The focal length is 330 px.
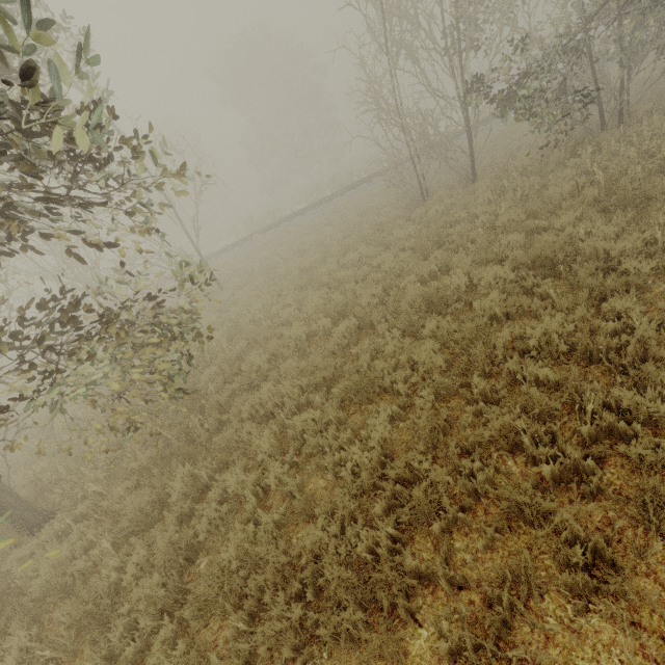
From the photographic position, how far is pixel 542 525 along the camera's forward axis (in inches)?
125

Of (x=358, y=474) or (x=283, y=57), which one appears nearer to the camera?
(x=358, y=474)

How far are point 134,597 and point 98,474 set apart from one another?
320 centimetres

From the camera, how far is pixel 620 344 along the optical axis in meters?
4.54

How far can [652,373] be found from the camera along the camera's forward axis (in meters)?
3.67

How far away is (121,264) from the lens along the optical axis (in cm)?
457

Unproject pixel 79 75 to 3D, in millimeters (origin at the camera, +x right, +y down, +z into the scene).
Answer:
(-1364, -1386, 1792)

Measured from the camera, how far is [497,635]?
2.79 meters

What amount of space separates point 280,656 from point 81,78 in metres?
4.92

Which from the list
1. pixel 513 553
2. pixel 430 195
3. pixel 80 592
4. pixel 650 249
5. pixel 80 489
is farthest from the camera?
pixel 430 195

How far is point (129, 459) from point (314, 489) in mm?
3894

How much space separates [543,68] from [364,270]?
275 inches

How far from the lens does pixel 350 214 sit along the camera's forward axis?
16.9 metres

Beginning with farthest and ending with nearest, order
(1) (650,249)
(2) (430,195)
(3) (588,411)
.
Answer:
1. (2) (430,195)
2. (1) (650,249)
3. (3) (588,411)

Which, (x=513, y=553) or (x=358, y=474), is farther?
(x=358, y=474)

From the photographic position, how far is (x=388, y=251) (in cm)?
1070

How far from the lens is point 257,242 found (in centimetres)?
2305

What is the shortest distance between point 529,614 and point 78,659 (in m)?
5.40

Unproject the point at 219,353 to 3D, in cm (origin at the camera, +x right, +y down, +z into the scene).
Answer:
(-292, 55, 861)

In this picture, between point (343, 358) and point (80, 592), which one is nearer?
point (80, 592)

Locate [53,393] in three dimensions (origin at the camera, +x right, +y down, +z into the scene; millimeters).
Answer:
(-3730, 813, 4445)
